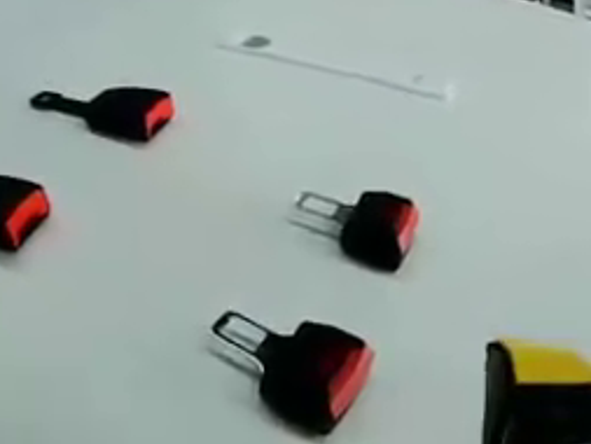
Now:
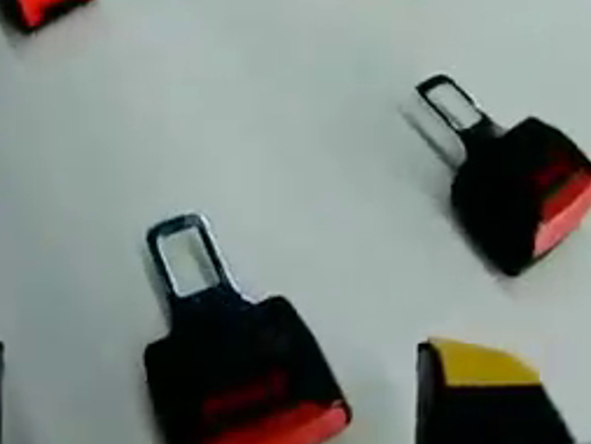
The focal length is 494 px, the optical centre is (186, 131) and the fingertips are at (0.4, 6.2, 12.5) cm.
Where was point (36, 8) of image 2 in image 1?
[17, 231]
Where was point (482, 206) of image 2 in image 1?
[363, 244]
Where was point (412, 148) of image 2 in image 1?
[306, 235]
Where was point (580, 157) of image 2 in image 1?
[400, 199]
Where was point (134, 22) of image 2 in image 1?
[80, 223]
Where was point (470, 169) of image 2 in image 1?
[348, 229]
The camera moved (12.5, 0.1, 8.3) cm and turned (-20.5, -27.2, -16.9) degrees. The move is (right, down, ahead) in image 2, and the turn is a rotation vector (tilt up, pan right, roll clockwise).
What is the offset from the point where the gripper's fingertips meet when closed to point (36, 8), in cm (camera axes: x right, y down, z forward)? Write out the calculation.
In image 1: (17, 231)
Lens distortion: small
Without the rotation = (17, 231) rotated by (20.5, 27.2, 16.9) degrees = (263, 34)
Shift in x = 263 - 36 = 227 px
Pixels from centre = 263 - 186 = 77 px
Depth = (focal length * move right - pixels from centre * move ahead) / shift = (494 * 12.5 - 77 * 8.3) / 227 = (6175 - 639.1) / 227 = 5535.9 / 227 = 24.4 cm
Right of the camera ≈ -7.8 cm
Down from the camera ≈ -6.4 cm
Offset = (right, down, depth) - fingertips = (-7.8, -6.4, 24.4) - (0.4, 6.2, 12.5) = (-8.2, -12.6, 11.9) cm
Would the fingertips close on that exact spot? no
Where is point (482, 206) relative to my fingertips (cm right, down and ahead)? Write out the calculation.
In image 1: (363, 244)
Lens distortion: too large to triangulate
Depth by eye ≈ 15.0 cm
Right of the camera ≈ 10.4 cm
Down from the camera ≈ 2.7 cm
Offset = (right, down, depth) - fingertips = (10.4, 2.7, 15.0) - (0.4, 6.2, 12.5) = (10.0, -3.5, 2.5) cm
Would the fingertips close on that exact spot? no
